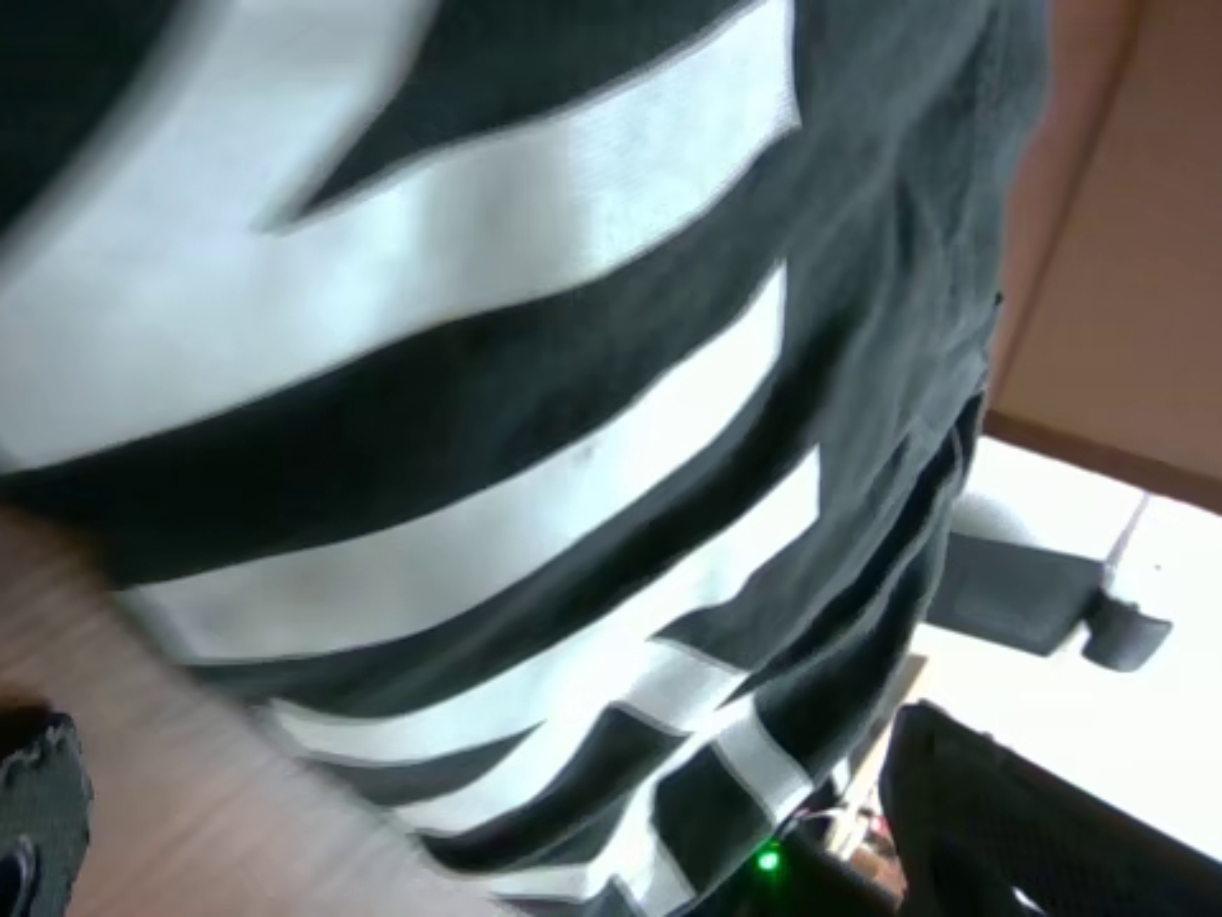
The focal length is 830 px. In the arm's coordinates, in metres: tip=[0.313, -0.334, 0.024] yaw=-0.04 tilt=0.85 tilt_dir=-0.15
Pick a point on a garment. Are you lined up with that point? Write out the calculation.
Garment: pixel (439, 306)
Where the gripper would land if lowered straight down: (443, 725)
Error right in the picture ≈ -0.003 m
Error up in the picture ≈ 0.053 m
Picture right, in the arm's axes = (cos(yaw), sin(yaw)) = (cos(-0.04), sin(-0.04)) = (0.999, -0.040)
Picture up, in the arm's axes = (-sin(yaw), cos(yaw)) = (0.040, 0.999)
Move = error right * picture right + error up * picture up = -0.003 * (0.999, -0.040) + 0.053 * (0.040, 0.999) = (-0.001, 0.053) m
Goal = tip + move = (0.313, -0.334) + (-0.001, 0.053) = (0.312, -0.281) m
Distance to move = sqrt((-0.001)^2 + 0.053^2) = 0.053 m
Lined up (within 0.02 m)? 0.053 >= 0.02, so no
